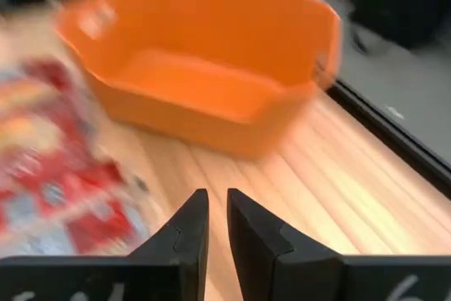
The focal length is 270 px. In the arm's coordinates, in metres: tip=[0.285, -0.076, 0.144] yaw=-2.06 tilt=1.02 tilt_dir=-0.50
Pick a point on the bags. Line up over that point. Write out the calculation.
Bags: at (21, 159)
Where the gripper would land: (202, 282)
Gap right in the picture ≈ -0.199 m
Gap up in the picture ≈ 0.122 m
Picture right, in the arm's axes = (cos(yaw), sin(yaw)) = (cos(-2.06), sin(-2.06)) = (-0.470, -0.883)
Picture up, in the arm's axes = (-sin(yaw), cos(yaw)) = (0.883, -0.470)
Move = gap right · picture right + gap up · picture up = -0.199 · (-0.470, -0.883) + 0.122 · (0.883, -0.470) = (0.201, 0.118) m
Goal = tip + move = (0.285, -0.076) + (0.201, 0.118) = (0.486, 0.042) m
Distance to move = √(0.201² + 0.118²) = 0.233 m
Lined up already (within 0.02 m)? 0.233 ≥ 0.02, so no
